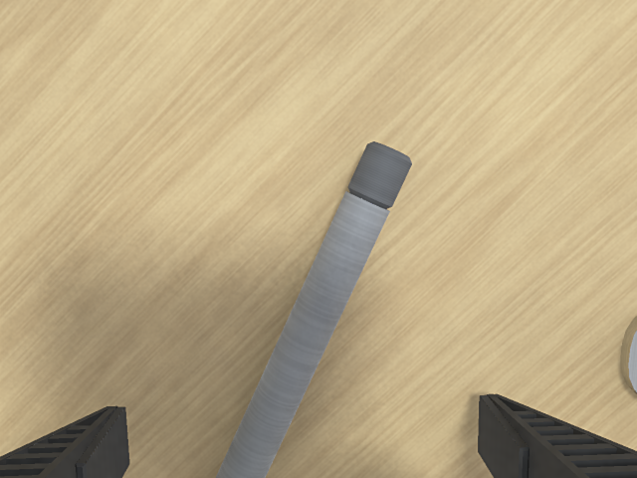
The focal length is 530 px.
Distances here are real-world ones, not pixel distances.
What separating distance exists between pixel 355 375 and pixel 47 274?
0.075 metres

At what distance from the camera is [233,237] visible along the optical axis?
0.394 feet

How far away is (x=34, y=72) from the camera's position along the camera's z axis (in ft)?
0.375

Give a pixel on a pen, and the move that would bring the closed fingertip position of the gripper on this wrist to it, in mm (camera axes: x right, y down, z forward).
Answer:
[317, 311], offset (3, -28, -9)

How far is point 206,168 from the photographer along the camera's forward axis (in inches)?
4.63

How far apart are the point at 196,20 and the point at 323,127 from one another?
35 mm

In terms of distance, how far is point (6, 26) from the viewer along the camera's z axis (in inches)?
4.45

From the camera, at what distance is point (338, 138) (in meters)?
0.117

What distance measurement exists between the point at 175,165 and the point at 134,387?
5.3cm

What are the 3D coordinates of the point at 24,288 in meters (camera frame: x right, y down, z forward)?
(-0.068, 0.011, 0.121)

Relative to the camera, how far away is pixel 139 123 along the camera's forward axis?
0.116 meters

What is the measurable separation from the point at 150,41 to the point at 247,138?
1.14 inches

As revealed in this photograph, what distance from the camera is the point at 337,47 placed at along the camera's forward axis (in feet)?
0.375

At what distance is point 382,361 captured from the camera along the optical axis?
12.5 cm

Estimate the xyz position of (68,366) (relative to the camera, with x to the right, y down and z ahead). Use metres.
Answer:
(-0.059, 0.030, 0.124)
